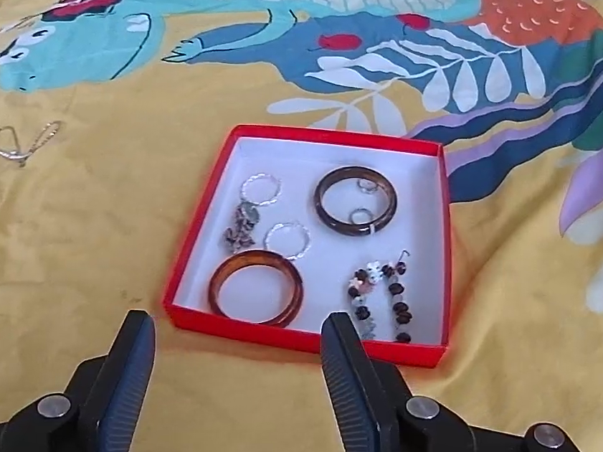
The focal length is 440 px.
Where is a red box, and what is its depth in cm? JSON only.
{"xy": [305, 156], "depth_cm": 43.1}
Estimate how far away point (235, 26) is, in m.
0.657
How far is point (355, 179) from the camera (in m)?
0.410
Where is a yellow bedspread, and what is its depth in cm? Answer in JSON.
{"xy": [500, 42], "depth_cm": 53.6}
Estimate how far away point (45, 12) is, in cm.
88.2
